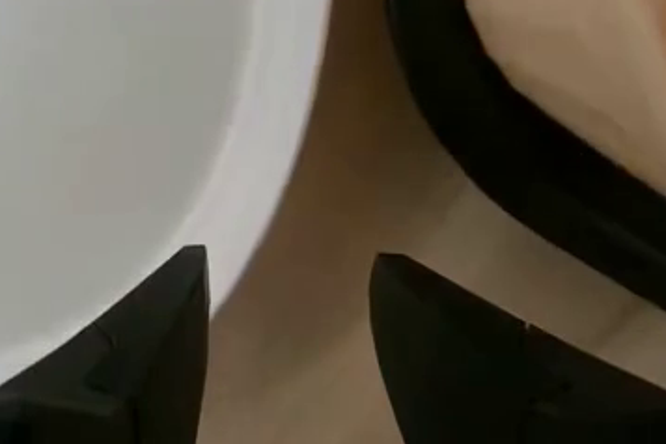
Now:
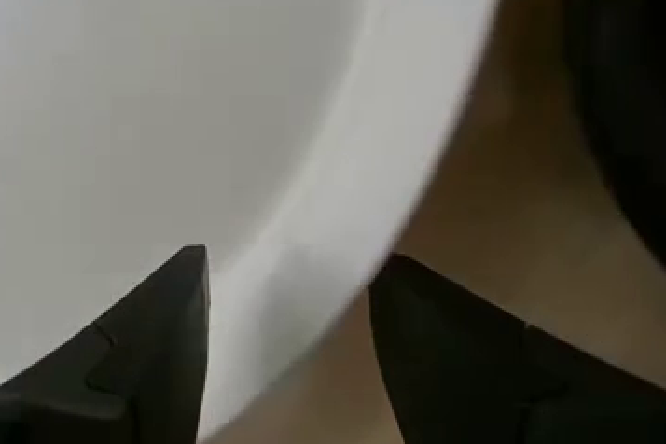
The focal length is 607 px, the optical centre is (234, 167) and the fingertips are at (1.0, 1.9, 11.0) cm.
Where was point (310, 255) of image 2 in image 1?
[233, 220]
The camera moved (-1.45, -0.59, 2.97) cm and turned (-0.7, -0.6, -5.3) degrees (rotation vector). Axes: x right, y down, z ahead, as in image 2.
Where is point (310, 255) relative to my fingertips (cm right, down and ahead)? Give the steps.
In image 1: (233, 220)
Lens distortion: small
Corrected for the turn = (233, 220) rotated by (0.7, 0.6, 5.3) degrees = (235, 213)
Disparity in x = 235 - 310 = -75 px
Pixels from centre = 235 - 234 = 1 px
Depth = (focal length × move right - pixels from centre × move ahead) / disparity = (607 × (-1.45) - 1 × 2.97) / (-75) = (-880.15 - 2.97) / (-75) = -883.12 / (-75) = 11.8 cm
Right of the camera = (x - centre x) × depth / focal length = (310 - 234) × 11.8 / 607 = 1.5 cm
Down from the camera = (y - centre y) × depth / focal length = (255 - 167) × 11.8 / 607 = 1.7 cm
From the fingertips = (right, down, depth) - fingertips = (1.5, 1.7, 11.8) - (1.0, 1.9, 11.0) = (0.5, -0.2, 0.8) cm
Between the fingers? maybe
